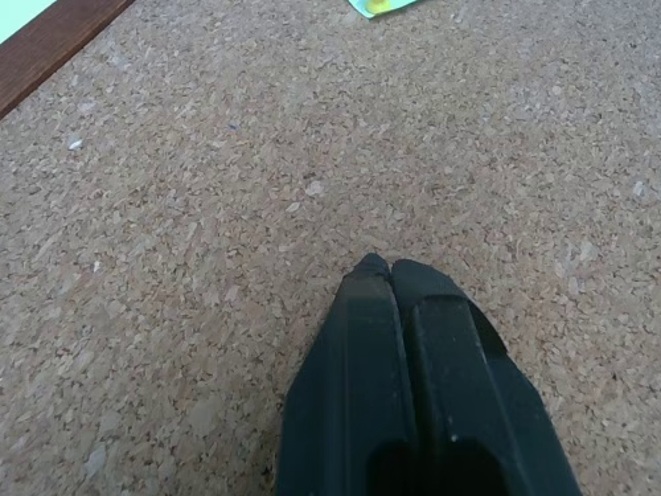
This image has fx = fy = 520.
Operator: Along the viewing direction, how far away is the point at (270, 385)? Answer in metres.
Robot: 0.094 metres
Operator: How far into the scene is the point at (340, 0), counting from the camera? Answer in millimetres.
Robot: 156 millimetres
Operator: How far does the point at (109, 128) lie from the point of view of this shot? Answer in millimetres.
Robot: 126 millimetres
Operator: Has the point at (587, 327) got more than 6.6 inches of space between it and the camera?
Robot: no
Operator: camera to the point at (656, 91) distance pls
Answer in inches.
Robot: 5.4 inches
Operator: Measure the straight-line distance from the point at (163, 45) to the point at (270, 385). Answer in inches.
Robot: 4.0 inches
